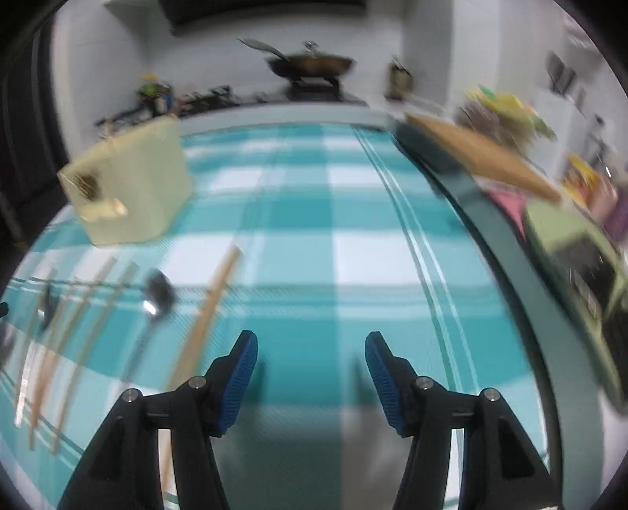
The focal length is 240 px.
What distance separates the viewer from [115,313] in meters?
0.172

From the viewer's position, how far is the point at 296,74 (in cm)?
60.3

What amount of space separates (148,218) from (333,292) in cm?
21.6

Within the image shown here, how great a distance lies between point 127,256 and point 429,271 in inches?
12.92

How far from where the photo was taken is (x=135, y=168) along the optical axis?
180 mm

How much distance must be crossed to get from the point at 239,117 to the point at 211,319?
1.886ft

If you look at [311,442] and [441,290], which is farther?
[441,290]

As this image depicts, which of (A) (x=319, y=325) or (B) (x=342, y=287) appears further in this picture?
(B) (x=342, y=287)

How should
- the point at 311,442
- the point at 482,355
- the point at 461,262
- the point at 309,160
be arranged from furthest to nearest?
the point at 309,160
the point at 461,262
the point at 482,355
the point at 311,442

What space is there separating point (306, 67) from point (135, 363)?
2.771 feet

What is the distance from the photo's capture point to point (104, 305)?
0.582 feet

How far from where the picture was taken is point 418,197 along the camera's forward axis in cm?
30.1

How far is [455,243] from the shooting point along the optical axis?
0.236 metres

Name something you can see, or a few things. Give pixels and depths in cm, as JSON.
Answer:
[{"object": "holder", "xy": [134, 188], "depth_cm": 19.0}, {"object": "wok", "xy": [310, 65], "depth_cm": 55.3}, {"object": "spoon", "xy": [157, 298], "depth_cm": 16.7}, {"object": "wooden cutting board", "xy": [483, 157], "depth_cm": 24.1}, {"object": "chopstick", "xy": [208, 310], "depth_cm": 18.0}]

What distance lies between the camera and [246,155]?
16.04 inches

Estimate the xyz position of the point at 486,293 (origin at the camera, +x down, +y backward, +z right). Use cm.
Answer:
(2.1, -18.7, 17.1)

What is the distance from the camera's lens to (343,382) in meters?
0.143

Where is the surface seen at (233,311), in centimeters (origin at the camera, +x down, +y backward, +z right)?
(3.1, -18.1, -6.0)
